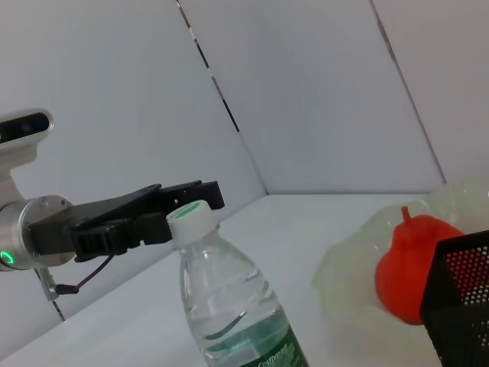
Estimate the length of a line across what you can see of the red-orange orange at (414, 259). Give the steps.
Actual size: about 8.3 cm
Opposite edges: (390, 312), (434, 217)
Apparent size = sqrt((434 - 390)^2 + (312 - 217)^2) = 105 px
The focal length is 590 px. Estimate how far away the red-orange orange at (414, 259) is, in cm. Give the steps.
Distance from the camera = focal length * actual size / apparent size = 590 * 8.3 / 105 = 46.6 cm
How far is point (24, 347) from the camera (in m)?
0.86
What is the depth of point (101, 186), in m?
0.93
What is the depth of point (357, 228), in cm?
71.4
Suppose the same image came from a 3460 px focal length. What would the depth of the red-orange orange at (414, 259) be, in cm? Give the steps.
Distance from the camera = focal length * actual size / apparent size = 3460 * 8.3 / 105 = 273.5 cm
